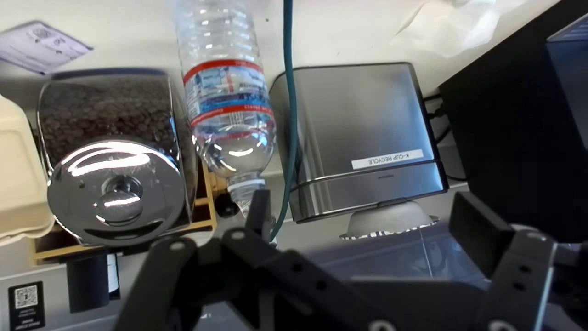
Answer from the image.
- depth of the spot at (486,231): 13.0 centimeters
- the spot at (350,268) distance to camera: 69.9 centimeters
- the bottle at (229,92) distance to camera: 23.8 centimeters
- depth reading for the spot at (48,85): 34.9 centimeters
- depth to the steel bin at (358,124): 48.9 centimeters
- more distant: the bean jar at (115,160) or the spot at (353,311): The bean jar at (115,160)
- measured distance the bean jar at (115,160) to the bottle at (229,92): 17.5 centimeters
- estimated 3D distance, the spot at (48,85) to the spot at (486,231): 41.1 centimeters
